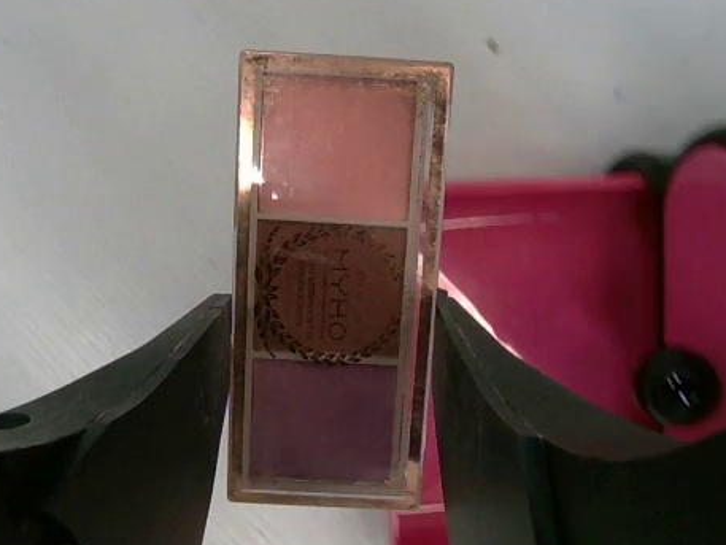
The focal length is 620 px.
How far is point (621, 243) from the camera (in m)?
0.300
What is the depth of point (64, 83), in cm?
28.6
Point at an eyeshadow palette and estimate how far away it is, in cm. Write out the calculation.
Location: (339, 177)
Edge pixels: (324, 505), (346, 57)
Size in the image = √((346 − 324)² + (505 − 57)²) = 449 px
True size ≈ 10.2 cm
Distance = focal length × true size ÷ size in the image = 620 × 10.2 ÷ 449 = 14.1 cm
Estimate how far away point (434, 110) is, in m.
0.135
